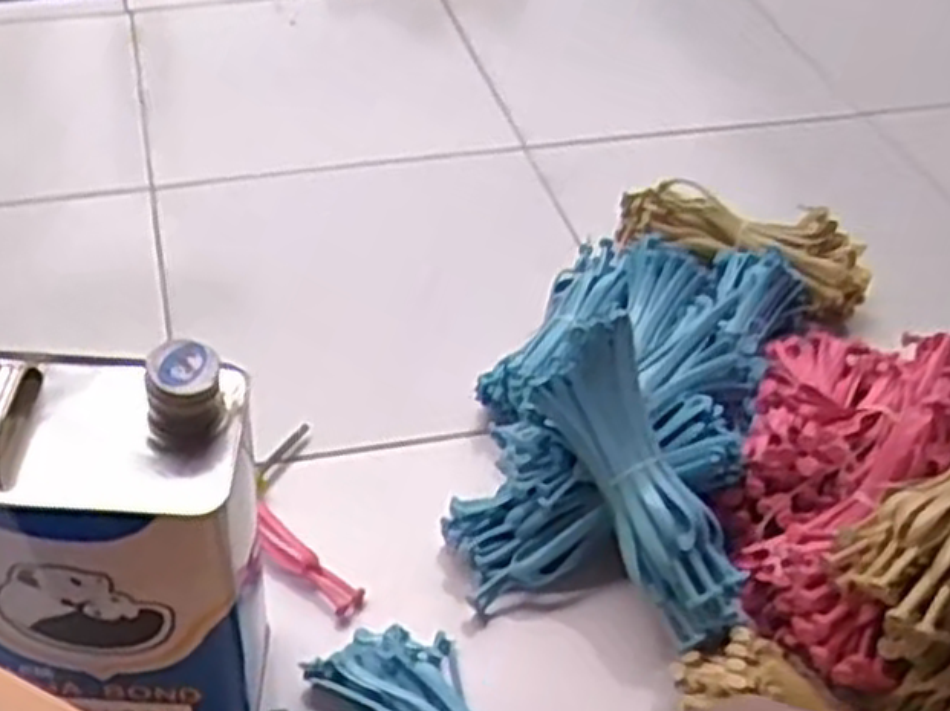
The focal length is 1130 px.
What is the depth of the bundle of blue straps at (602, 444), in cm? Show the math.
Opposite edges: (764, 249), (682, 650)
Real span: about 30.8 cm
Apparent span = sqrt((764 - 682)^2 + (650 - 249)^2) = 409 px
Depth = focal length * real span / apparent span = 1130 * 30.8 / 409 = 85.1 cm
